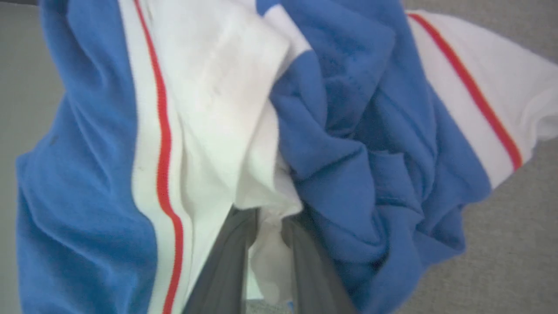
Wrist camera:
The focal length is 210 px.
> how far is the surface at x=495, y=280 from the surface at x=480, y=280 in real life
0.9 centimetres
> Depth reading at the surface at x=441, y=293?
11.3 centimetres
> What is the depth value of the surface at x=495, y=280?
11.2 centimetres
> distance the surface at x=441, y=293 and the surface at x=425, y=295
0.9 centimetres
